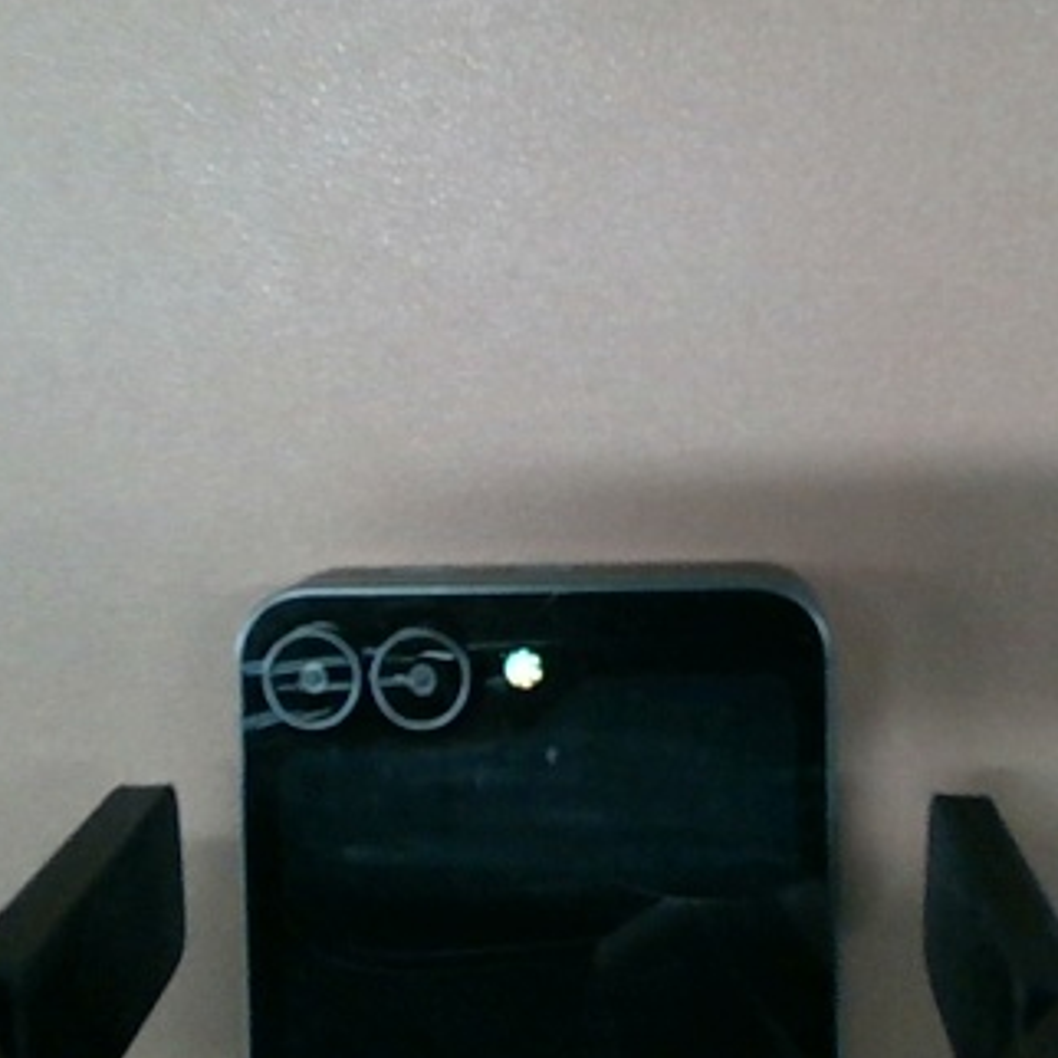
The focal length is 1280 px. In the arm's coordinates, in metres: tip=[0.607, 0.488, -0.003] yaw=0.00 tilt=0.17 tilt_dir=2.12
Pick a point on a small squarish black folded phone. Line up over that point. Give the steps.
Small squarish black folded phone: at (543, 852)
Where the gripper would land: (565, 826)
Error right in the picture ≈ -0.001 m
Error up in the picture ≈ 0.000 m
Picture right, in the arm's axes = (cos(yaw), sin(yaw)) = (cos(0.00), sin(0.00)) = (1.000, 0.000)
Picture up, in the arm's axes = (-sin(yaw), cos(yaw)) = (0.000, 1.000)
Move = error right · picture right + error up · picture up = -0.001 · (1.000, 0.000) + 0.000 · (0.000, 1.000) = (-0.001, 0.000) m
New position = tip + move = (0.607, 0.488) + (-0.001, 0.000) = (0.606, 0.488) m
Length of the move = √((-0.001)² + 0.000²) = 0.001 m
Lined up before moving (within 0.02 m)? 0.001 < 0.02, so yes
